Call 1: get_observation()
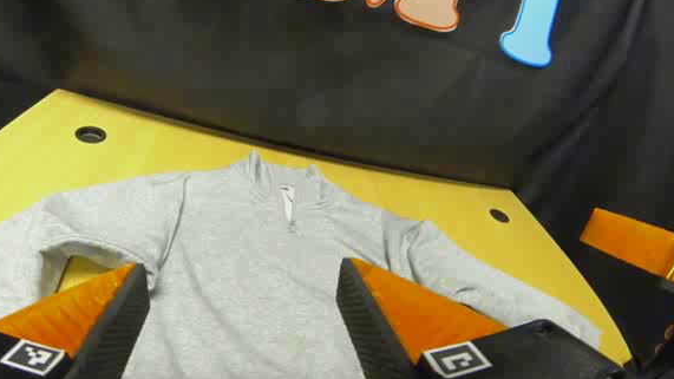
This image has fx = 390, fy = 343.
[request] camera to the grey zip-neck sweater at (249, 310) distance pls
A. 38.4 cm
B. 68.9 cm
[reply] A
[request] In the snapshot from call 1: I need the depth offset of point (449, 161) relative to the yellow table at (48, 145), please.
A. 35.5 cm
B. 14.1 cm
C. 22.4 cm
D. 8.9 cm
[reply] A
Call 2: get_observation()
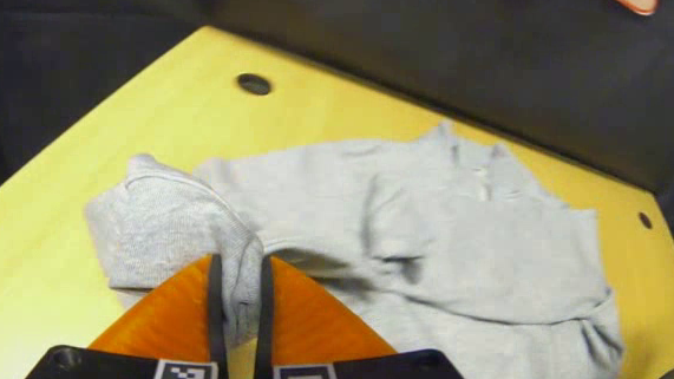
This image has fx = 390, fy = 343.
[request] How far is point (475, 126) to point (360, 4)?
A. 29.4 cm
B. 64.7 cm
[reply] A
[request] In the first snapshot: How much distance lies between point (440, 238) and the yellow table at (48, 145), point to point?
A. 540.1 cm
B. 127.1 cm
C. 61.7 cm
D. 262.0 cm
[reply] C
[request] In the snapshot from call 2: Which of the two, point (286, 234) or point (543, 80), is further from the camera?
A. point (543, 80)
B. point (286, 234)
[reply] A
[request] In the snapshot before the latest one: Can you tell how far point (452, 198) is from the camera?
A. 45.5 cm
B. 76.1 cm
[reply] B
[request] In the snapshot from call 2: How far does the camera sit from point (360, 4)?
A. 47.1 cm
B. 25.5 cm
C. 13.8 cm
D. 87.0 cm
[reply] A
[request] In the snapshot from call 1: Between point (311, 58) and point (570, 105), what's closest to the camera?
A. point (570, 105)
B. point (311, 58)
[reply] B
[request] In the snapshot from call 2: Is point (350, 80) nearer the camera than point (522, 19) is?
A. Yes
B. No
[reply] B
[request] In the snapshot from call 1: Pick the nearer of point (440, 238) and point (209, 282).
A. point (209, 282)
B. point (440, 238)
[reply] A
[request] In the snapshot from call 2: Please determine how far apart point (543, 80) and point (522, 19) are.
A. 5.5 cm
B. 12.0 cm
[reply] B
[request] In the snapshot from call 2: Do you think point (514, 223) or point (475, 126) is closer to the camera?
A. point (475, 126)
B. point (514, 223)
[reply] B
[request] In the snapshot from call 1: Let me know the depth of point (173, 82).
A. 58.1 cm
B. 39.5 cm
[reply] A
